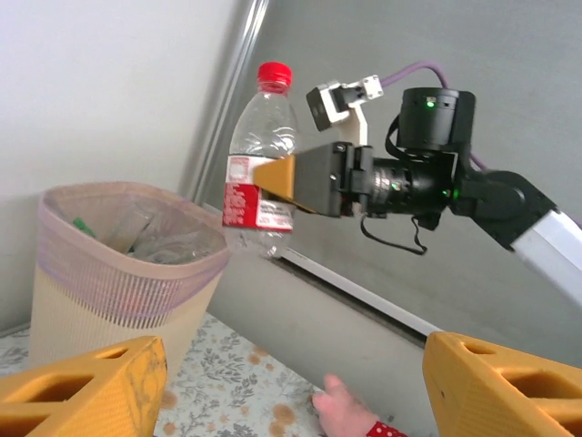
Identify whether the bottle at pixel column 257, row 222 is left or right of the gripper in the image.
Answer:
left
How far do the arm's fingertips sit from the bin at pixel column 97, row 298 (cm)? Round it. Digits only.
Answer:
42
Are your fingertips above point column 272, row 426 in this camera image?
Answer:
yes
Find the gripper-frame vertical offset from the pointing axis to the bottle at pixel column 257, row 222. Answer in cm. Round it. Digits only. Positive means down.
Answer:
6
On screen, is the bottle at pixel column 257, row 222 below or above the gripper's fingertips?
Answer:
above
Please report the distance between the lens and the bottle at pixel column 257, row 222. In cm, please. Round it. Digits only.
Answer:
31
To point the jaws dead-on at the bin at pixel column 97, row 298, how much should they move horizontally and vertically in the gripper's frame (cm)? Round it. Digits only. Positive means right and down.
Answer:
-24, 20
